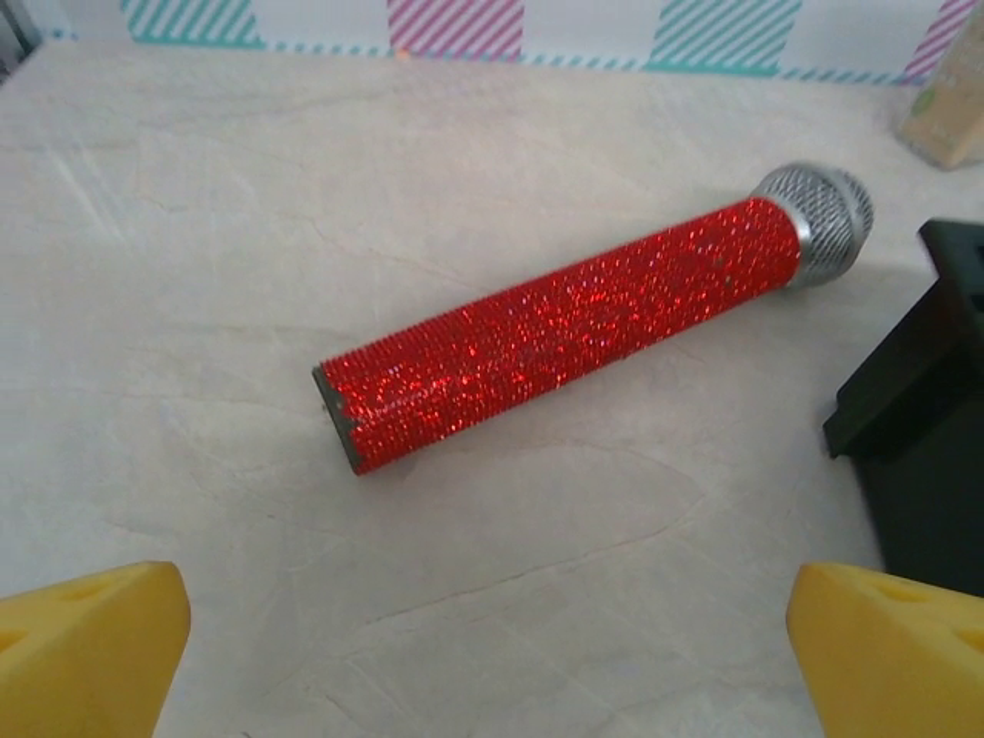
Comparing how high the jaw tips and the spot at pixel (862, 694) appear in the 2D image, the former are higher.
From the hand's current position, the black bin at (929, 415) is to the right.
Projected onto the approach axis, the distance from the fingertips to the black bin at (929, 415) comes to 82 mm.
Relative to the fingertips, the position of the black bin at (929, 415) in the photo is higher.
